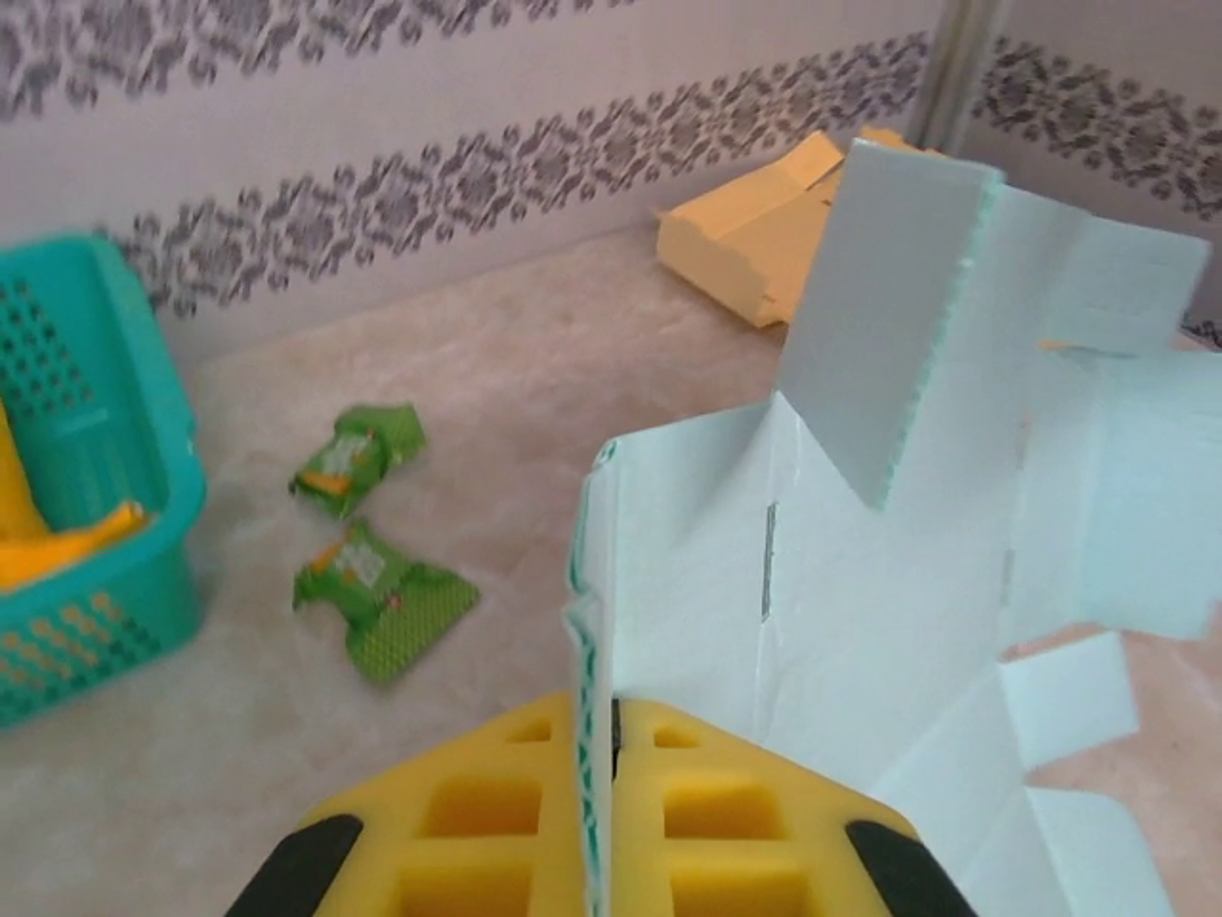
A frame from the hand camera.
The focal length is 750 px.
From the viewpoint of this photo, the green packet at (375, 440) is 427 mm away.
A ruler laid along the green packet at (375, 440) would read about 77 mm.
